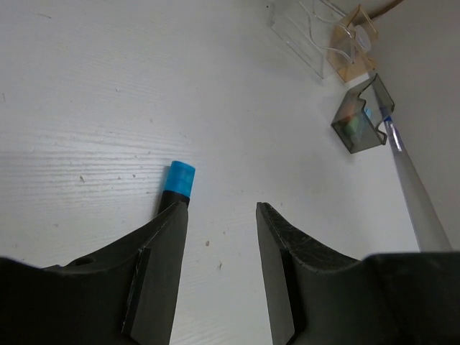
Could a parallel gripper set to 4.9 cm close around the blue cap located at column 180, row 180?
Yes
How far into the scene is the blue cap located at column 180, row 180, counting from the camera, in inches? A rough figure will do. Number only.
11
